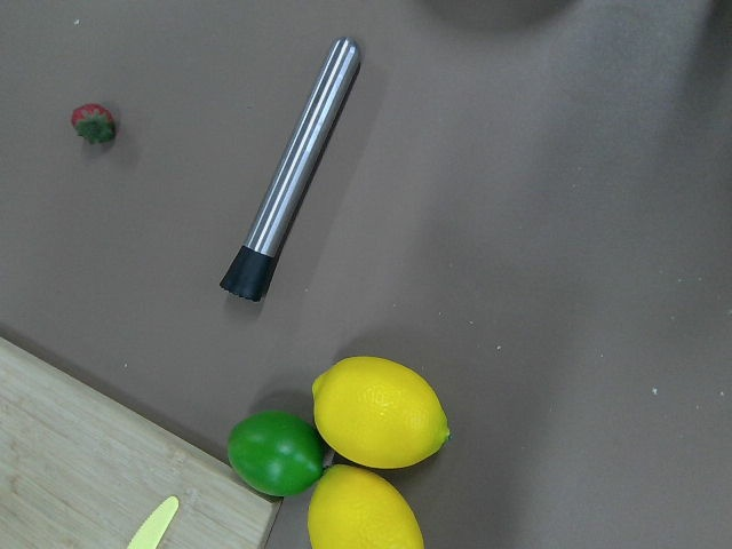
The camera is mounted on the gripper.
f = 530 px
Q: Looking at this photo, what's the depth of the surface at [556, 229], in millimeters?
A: Roughly 355 mm.
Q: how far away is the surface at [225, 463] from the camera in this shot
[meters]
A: Roughly 0.407 m.
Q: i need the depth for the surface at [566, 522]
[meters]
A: Roughly 0.338 m.
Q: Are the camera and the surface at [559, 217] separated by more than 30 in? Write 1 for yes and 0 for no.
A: 0
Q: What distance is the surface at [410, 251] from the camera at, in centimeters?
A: Roughly 38.1 cm.
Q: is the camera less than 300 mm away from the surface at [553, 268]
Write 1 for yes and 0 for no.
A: 0
